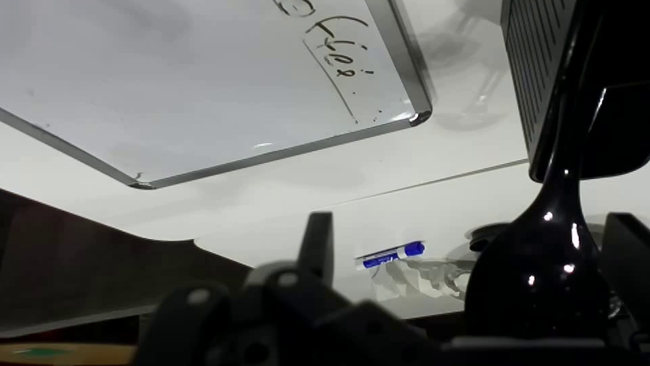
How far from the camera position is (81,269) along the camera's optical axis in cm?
157.1

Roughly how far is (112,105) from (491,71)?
25.8 cm

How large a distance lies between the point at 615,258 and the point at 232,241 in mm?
528

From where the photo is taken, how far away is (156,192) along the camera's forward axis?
484 millimetres

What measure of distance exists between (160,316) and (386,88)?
26.5cm

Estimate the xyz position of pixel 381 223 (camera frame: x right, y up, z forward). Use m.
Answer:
(0.069, -0.049, 0.602)

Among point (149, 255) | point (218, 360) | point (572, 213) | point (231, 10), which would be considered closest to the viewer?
point (218, 360)

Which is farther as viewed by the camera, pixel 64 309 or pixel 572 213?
pixel 64 309

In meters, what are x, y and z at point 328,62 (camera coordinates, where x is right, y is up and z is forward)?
(0.002, 0.076, 0.315)

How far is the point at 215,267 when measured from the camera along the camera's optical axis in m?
1.52

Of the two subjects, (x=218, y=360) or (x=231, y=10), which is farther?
(x=231, y=10)

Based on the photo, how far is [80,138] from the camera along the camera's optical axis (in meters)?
0.39

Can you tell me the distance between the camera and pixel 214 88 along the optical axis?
0.34m

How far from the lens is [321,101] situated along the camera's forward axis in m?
0.35

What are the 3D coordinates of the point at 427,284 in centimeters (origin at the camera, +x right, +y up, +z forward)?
(16.2, -15.9, 77.8)

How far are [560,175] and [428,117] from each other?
195 mm

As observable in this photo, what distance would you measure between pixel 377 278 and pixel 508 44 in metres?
0.58

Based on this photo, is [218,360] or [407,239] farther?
[407,239]

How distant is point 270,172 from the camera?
45.7 cm

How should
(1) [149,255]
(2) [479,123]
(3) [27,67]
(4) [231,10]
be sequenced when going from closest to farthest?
(4) [231,10]
(3) [27,67]
(2) [479,123]
(1) [149,255]

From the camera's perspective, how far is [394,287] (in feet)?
2.58

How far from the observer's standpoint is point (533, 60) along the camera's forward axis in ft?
0.67

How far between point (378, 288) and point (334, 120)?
50.7 cm
